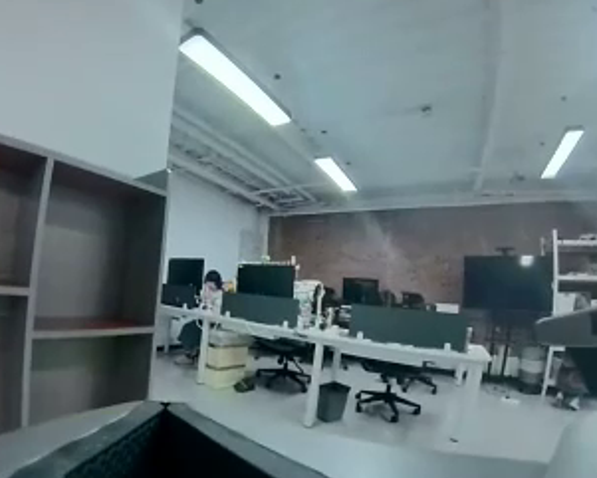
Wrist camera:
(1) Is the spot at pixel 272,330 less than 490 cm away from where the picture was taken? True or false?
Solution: true
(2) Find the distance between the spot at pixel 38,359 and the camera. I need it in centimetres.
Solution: About 39.9 cm from the camera.
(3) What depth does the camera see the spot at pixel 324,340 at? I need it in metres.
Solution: Around 2.419 m.
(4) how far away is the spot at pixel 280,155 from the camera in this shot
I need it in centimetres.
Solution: Maybe 423.9 cm.
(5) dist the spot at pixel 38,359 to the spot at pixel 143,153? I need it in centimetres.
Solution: Around 54.6 cm.
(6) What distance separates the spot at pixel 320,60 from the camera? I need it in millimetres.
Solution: 2416 mm or so.
